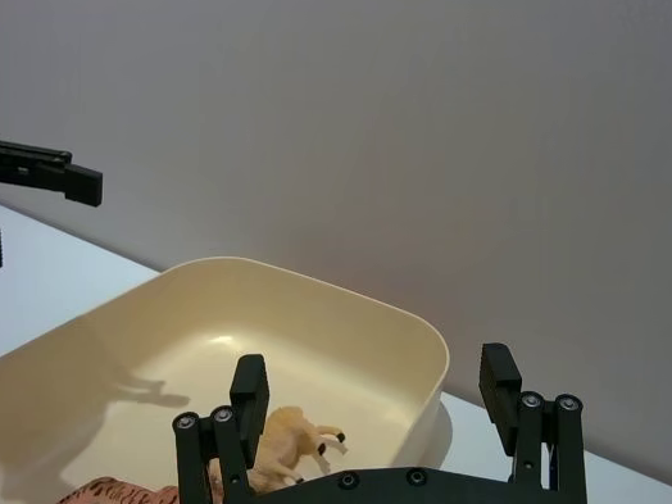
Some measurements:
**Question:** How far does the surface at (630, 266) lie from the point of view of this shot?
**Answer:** 306 mm

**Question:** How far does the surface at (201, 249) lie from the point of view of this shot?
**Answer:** 530 mm

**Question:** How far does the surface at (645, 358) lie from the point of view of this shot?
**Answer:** 322 mm

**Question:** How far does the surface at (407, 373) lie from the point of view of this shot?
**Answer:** 385 mm

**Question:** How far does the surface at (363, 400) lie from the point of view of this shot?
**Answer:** 403 mm

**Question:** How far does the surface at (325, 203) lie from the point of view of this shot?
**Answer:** 417 mm

